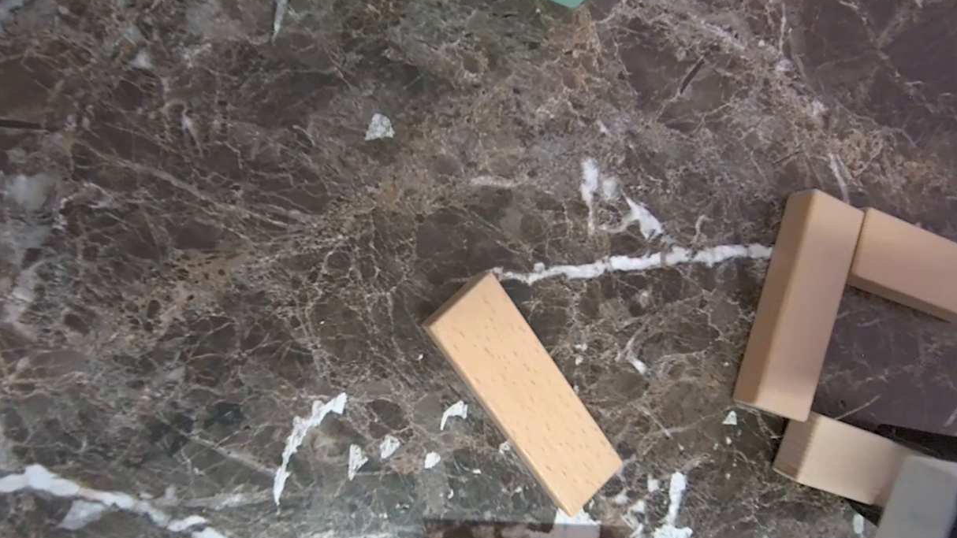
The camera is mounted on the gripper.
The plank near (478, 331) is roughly 3.0 cm across.
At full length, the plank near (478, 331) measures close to 9.1 cm.
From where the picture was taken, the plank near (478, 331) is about 18.9 cm away.
